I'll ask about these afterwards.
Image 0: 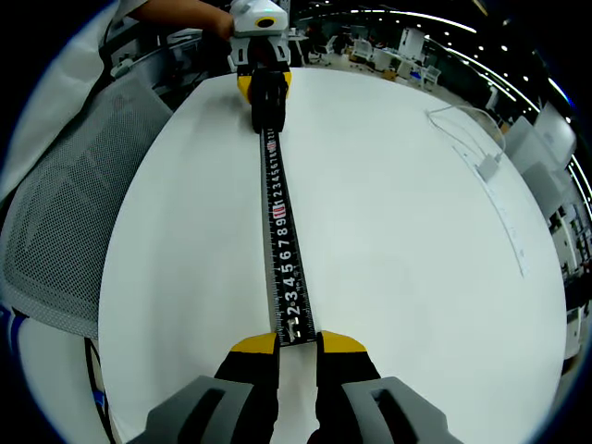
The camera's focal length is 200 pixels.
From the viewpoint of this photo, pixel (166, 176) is 0.187m away.
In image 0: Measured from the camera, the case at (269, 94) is 0.200m away.
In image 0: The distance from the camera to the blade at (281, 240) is 0.152m.
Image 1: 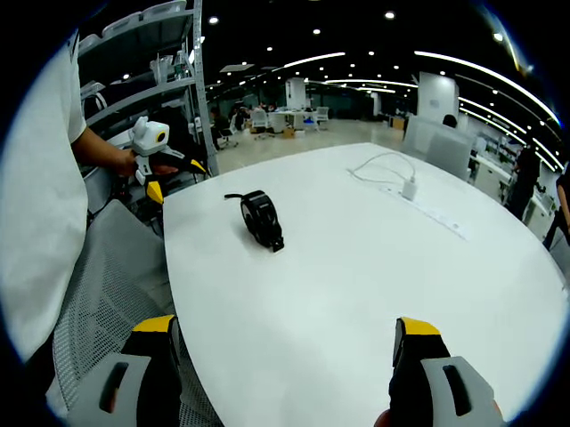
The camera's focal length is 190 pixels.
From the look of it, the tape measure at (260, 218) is 0.314m from the camera.
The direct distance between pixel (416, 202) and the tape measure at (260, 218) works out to 0.417m.
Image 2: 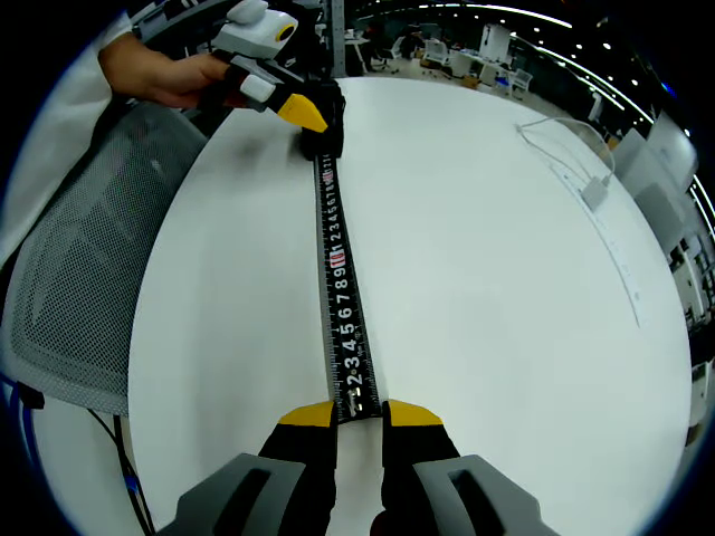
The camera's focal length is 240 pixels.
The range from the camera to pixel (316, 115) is 0.186m.
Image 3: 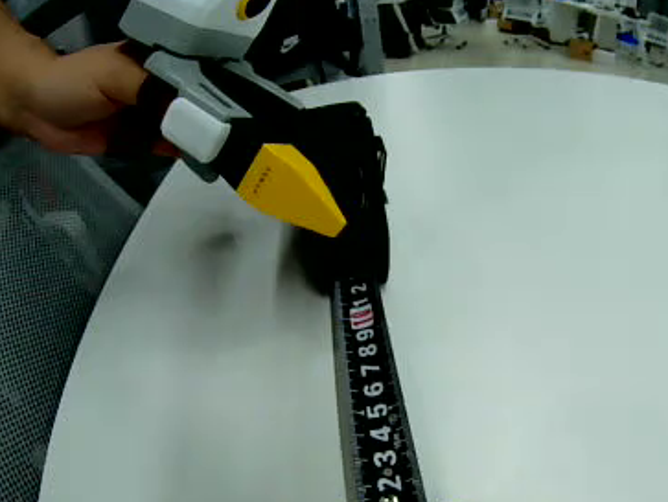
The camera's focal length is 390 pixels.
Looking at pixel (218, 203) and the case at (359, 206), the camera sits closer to the case at (359, 206).
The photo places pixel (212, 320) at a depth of 0.211m.
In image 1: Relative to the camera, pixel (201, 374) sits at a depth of 0.157m.
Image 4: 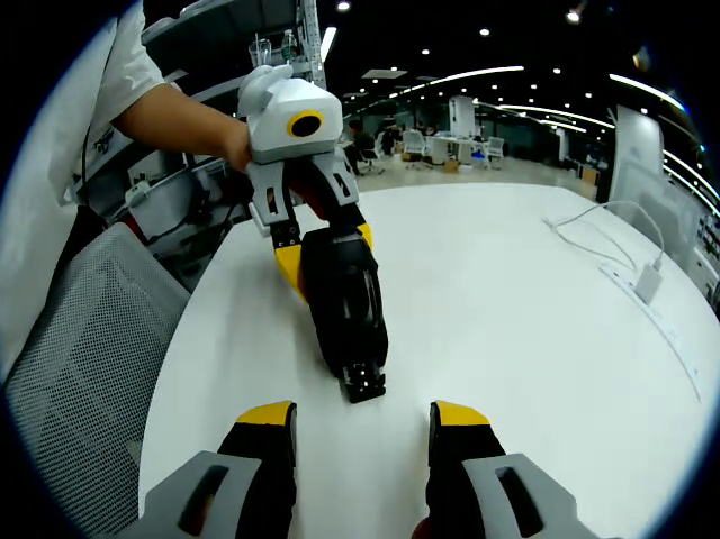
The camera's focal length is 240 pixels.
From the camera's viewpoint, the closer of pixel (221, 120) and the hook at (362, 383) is the hook at (362, 383).
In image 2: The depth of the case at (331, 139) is 0.214m.
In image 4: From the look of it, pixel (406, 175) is 3.494m from the camera.
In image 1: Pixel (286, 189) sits 0.500m from the camera.
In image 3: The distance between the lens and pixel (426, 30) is 3.948m.
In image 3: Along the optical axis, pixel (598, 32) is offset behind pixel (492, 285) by 2.869m.
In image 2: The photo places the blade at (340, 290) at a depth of 0.150m.
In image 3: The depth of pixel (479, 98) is 0.398m.
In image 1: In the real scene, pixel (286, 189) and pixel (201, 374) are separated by 0.455m, point to point.
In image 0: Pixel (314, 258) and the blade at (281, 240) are 0.029m apart.
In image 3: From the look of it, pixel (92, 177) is 0.333m from the camera.
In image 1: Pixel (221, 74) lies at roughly 3.932m from the camera.
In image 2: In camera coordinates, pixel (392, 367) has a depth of 0.133m.
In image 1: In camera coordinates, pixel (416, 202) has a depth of 0.427m.
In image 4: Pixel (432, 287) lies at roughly 0.219m from the camera.
